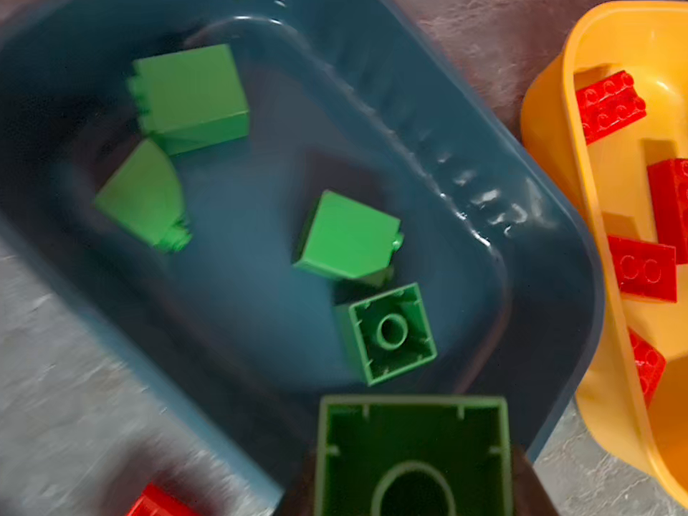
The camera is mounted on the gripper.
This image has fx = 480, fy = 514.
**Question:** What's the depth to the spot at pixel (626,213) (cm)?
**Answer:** About 29.1 cm.

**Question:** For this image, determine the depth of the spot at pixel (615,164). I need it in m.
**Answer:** About 0.292 m.

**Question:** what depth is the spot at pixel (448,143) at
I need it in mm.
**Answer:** About 237 mm.

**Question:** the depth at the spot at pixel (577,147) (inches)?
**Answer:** About 8.4 in.

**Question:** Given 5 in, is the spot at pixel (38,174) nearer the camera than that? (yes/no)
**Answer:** No.

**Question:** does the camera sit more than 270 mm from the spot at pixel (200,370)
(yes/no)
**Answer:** No.

